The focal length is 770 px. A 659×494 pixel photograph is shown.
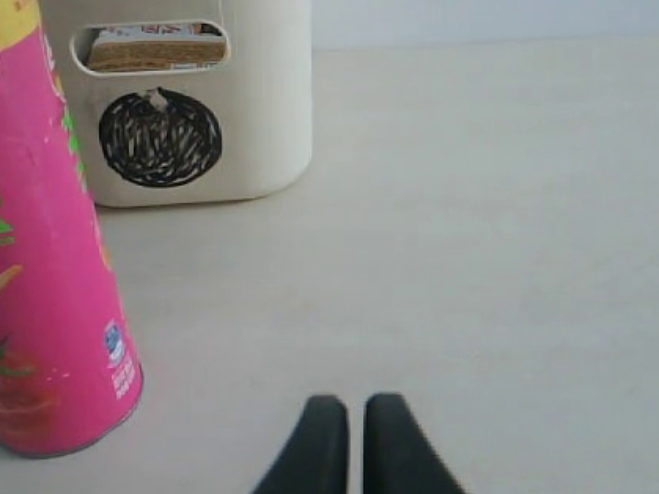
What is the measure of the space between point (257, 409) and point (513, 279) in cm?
15.1

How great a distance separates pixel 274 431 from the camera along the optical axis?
1.087 feet

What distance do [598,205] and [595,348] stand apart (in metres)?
0.12

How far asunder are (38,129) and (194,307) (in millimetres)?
158

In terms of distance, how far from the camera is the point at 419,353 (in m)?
0.36

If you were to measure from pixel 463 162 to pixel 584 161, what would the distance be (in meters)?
0.08

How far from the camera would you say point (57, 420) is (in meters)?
0.32

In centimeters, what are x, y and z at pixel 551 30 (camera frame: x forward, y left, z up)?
(64.2, -18.6, 18.1)

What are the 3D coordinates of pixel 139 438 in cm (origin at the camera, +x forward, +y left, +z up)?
(33.5, 8.0, -8.1)

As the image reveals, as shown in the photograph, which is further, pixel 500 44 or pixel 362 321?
pixel 500 44

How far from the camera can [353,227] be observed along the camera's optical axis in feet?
1.47

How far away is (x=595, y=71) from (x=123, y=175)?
1.199ft

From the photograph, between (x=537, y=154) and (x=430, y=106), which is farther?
(x=430, y=106)

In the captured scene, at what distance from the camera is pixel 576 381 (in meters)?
0.34

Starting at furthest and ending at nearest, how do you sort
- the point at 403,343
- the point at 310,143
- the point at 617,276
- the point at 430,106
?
the point at 430,106 → the point at 310,143 → the point at 617,276 → the point at 403,343

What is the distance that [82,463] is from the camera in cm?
32.7

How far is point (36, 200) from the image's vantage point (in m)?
0.27

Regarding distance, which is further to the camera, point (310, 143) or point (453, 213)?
point (310, 143)

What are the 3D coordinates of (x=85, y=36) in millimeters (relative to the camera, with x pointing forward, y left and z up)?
(417, 128, 111)

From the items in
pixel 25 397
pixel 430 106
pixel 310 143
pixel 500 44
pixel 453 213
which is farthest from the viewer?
pixel 500 44

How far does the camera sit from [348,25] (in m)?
0.65

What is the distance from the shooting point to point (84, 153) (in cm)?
44.8

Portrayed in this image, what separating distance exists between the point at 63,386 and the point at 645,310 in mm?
269
